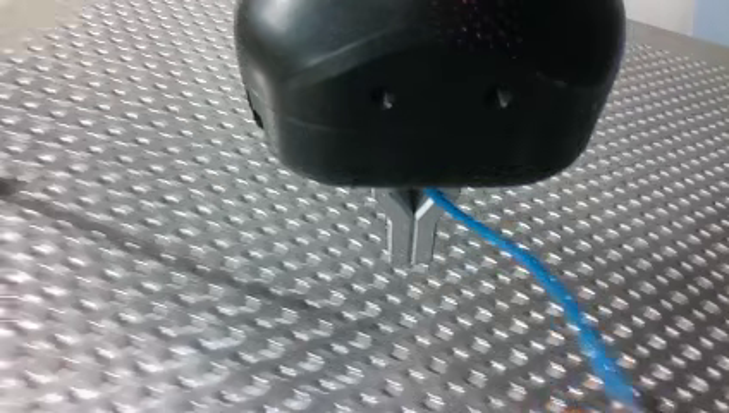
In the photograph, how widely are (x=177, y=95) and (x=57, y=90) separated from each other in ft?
0.258

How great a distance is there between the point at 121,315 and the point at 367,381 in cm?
12.4

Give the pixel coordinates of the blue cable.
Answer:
(528, 262)

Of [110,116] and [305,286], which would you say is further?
[110,116]

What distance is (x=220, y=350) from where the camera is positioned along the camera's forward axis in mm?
252

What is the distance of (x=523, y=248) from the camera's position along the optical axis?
0.330m

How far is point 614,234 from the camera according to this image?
35.4 cm

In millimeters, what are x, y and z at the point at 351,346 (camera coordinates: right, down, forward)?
(-10, 63, 265)

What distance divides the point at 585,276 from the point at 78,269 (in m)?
0.288

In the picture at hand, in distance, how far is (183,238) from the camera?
29.5cm

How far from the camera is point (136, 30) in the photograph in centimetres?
42.9

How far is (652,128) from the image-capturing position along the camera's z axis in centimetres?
45.5

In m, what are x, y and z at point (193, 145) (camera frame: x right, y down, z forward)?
(-0.117, -0.051, 0.347)

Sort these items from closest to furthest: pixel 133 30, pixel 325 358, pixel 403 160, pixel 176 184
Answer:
1. pixel 403 160
2. pixel 325 358
3. pixel 176 184
4. pixel 133 30

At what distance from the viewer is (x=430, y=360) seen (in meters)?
0.268

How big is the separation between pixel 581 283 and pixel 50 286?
0.293 metres

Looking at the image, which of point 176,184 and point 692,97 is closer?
point 176,184

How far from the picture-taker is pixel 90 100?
360mm
